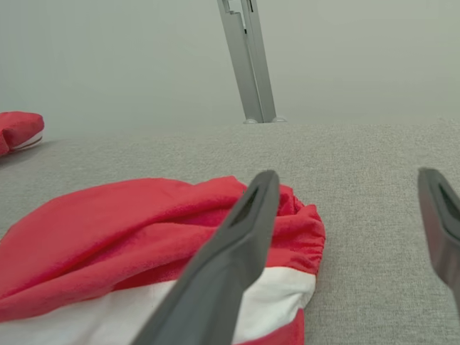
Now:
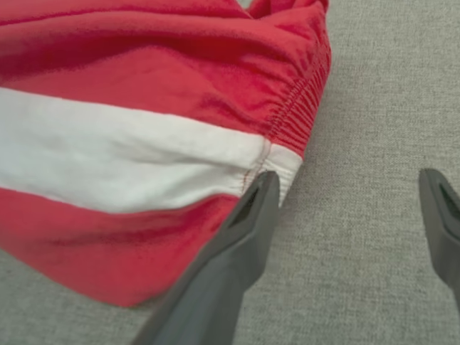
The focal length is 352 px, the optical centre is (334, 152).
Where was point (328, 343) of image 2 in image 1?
out of view
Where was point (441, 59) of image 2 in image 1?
[362, 257]
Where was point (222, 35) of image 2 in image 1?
hidden
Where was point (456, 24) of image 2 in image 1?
[374, 222]
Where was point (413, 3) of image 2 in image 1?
[342, 202]
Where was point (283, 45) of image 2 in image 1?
hidden
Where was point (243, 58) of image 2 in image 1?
hidden
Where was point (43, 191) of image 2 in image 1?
out of view
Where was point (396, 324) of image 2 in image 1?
out of view
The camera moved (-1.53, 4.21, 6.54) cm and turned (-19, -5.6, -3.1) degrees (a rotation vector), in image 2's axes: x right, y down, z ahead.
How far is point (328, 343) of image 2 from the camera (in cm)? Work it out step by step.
In image 1: out of view, so can't triangulate
Depth by eye ≈ 11.9 cm
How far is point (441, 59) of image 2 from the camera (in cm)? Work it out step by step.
In image 1: (362, 257)
Lens distortion: small
Without the rotation = (362, 257) rotated by (19, 5.6, 3.1) degrees = (393, 140)
Disparity in y = 140 - 59 = 81 px
Pixels from centre = 140 - 152 = -12 px
Depth = (focal length · move down - pixels from centre · move ahead) / disparity = (352 · 4.21 - (-12) · 6.54) / 81 = (1481.92 - (-78.48)) / 81 = 1560.4 / 81 = 19.3 cm
